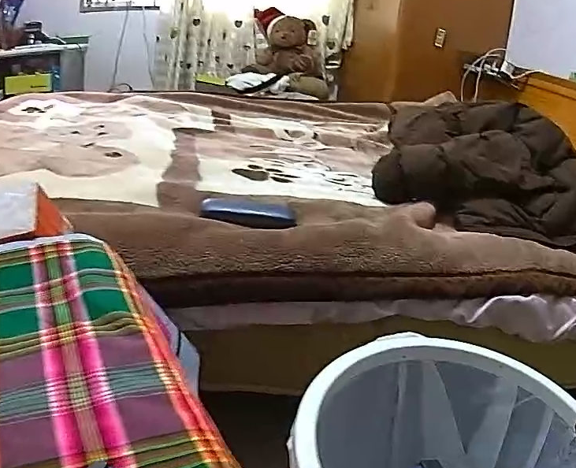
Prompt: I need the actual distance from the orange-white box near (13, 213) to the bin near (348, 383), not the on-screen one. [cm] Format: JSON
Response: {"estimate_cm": 37.4}

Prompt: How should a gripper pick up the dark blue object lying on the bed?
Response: Grip it gently across its narrow side.

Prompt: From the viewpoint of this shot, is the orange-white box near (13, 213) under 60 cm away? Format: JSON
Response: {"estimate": true}

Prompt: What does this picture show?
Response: It shows a bedroom with a large bed, a plaid cloth and a white-rimmed bin in the foreground, and a teddy bear in the background.

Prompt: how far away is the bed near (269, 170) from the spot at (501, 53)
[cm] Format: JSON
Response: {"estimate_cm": 155.5}

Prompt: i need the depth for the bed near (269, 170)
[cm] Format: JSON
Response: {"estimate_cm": 101.4}

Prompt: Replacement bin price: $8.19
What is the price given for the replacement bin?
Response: $8.19

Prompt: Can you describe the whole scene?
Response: A bed covered with a thick brown and cream blanket fills the middle of the room, with a dark blue object and a bunched-up brown padded item on top. In front are a colourful plaid cloth and a round container with a white rim. At the back, a teddy bear in a red and white hat sits near patterned curtains.

